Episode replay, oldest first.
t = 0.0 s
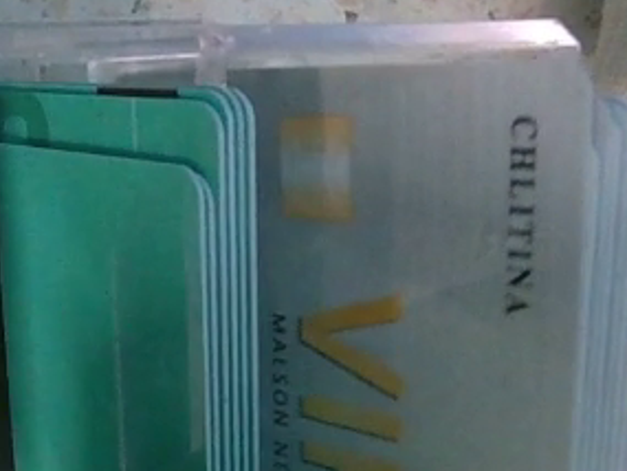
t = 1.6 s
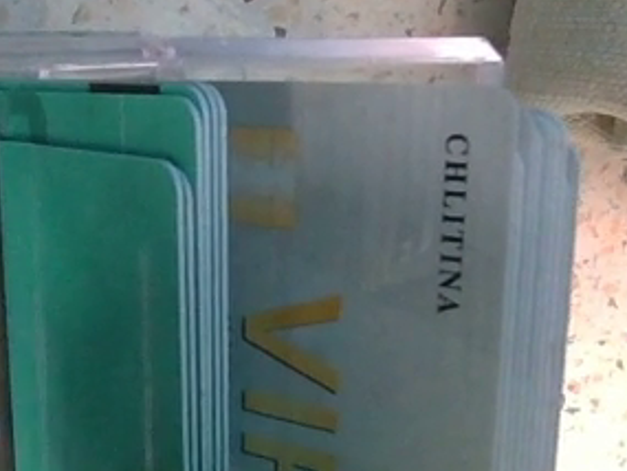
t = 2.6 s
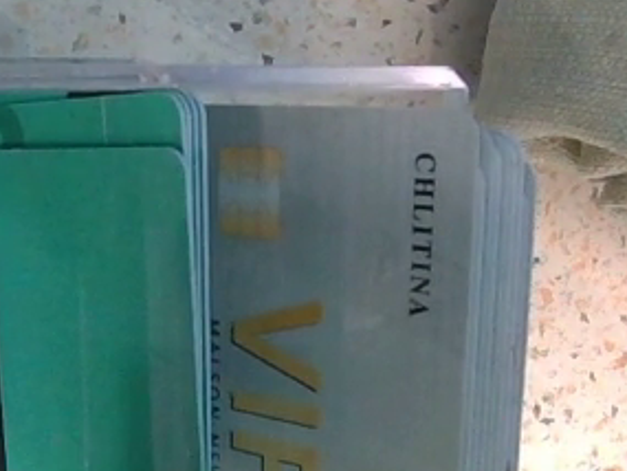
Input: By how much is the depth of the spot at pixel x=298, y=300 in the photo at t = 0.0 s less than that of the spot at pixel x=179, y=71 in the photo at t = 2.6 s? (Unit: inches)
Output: 2.3
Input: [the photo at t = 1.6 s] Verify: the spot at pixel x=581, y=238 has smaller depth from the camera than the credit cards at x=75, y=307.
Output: no
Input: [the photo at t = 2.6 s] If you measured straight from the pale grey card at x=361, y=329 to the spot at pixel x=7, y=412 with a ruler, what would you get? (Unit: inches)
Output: 1.7
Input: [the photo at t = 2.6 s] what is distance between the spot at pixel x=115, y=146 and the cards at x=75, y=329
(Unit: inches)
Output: 0.9
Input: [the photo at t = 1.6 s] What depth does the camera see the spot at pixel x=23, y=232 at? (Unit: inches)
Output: 3.7
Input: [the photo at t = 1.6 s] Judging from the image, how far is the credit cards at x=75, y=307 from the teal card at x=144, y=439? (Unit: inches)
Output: 0.6
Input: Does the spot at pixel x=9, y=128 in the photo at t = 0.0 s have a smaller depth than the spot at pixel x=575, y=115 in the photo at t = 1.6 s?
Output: yes
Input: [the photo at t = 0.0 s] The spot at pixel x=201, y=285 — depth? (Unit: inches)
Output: 3.1
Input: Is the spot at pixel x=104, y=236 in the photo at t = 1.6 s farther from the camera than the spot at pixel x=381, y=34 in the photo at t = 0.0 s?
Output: no
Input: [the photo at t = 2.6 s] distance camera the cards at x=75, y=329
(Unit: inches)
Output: 3.8
